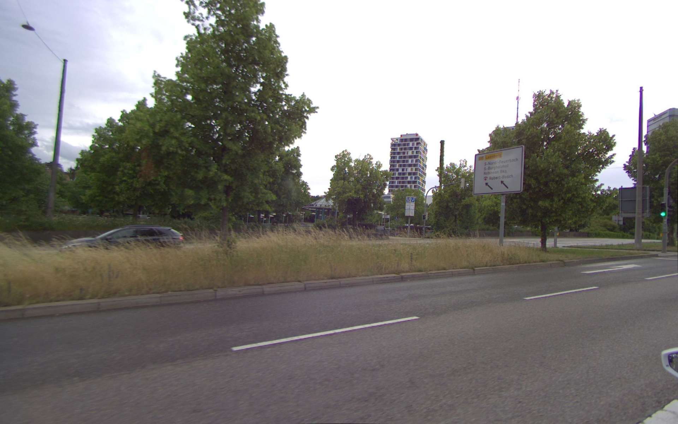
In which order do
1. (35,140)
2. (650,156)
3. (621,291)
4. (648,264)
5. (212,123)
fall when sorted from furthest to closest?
(650,156), (35,140), (648,264), (212,123), (621,291)

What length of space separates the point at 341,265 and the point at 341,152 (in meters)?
27.7

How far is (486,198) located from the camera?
4788cm

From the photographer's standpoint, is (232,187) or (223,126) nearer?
(223,126)

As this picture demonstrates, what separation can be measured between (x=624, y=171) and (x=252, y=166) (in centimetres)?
3316

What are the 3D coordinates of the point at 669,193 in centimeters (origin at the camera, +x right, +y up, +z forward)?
(2482, 152, 2631)

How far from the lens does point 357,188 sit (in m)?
34.4

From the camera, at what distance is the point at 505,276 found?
1015 cm

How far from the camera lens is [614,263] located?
44.8 ft

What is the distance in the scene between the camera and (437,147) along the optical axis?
4410 centimetres

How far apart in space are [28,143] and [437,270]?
27.0 metres

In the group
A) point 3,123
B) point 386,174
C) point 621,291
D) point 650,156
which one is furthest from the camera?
point 386,174

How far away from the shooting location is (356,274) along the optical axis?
30.4 feet

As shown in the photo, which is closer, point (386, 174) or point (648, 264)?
point (648, 264)

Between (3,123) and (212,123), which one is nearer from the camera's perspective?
(212,123)

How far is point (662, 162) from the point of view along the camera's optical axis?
88.3ft

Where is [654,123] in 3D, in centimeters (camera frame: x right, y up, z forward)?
(2548, 709, 2827)

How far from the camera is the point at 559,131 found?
57.3ft

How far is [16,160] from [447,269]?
95.2 ft

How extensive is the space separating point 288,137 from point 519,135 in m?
15.0

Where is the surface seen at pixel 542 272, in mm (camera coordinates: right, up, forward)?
(6302, -1749, 10902)

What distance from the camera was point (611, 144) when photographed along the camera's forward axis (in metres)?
16.6

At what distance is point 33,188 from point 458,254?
3362 cm
